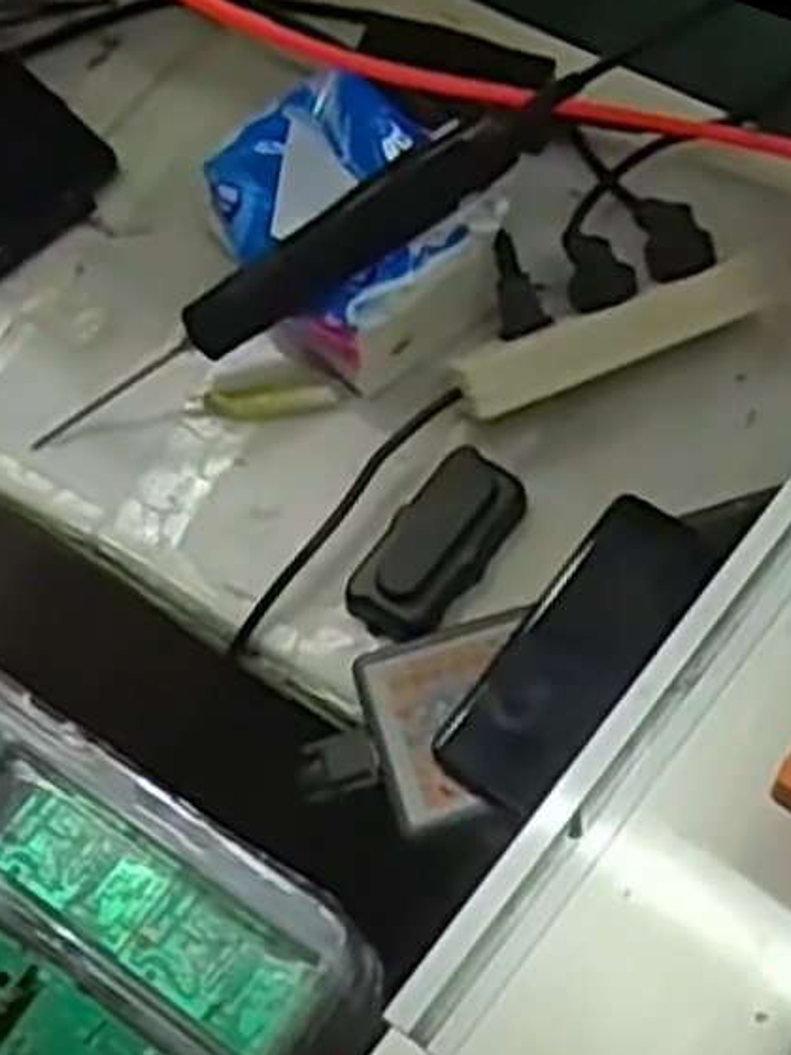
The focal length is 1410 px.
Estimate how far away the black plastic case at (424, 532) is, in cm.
72.9
